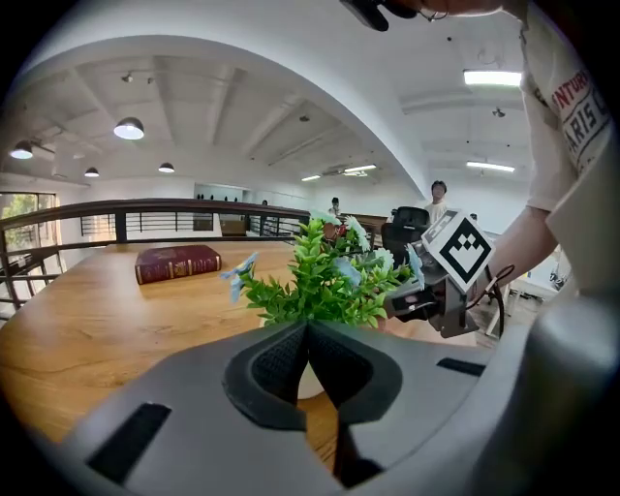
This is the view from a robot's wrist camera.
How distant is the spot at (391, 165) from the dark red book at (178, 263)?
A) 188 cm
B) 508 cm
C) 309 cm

C

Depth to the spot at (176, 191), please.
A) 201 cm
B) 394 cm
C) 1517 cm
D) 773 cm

B

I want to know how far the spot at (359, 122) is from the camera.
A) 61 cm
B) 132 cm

B

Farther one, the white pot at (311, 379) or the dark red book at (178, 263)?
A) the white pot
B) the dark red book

B

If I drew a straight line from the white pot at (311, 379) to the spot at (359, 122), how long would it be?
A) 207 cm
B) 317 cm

A

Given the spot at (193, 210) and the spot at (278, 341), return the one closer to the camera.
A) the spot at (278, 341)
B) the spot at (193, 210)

A

